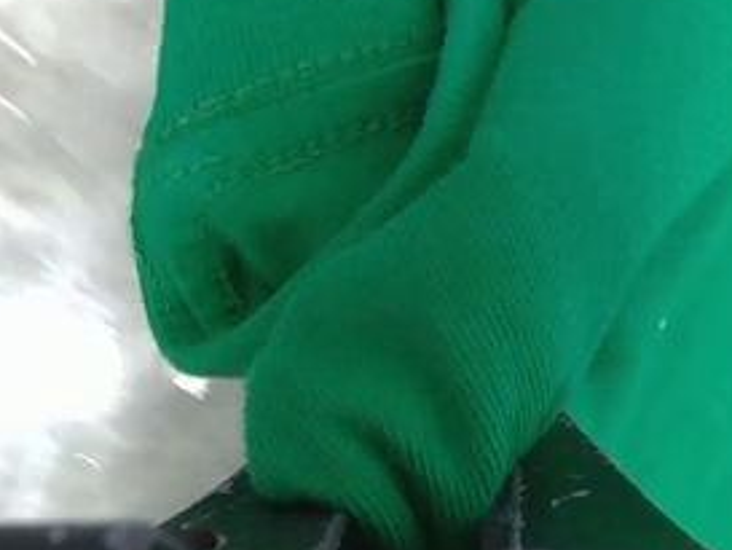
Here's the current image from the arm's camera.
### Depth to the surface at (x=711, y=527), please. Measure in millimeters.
270 mm.

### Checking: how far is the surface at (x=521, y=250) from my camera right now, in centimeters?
About 10.9 cm.

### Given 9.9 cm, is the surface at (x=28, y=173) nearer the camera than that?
no

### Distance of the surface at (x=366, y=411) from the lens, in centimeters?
Its depth is about 9.5 cm.

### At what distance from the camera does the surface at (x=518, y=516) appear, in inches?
Roughly 3.3 in.

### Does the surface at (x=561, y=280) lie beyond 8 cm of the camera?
yes

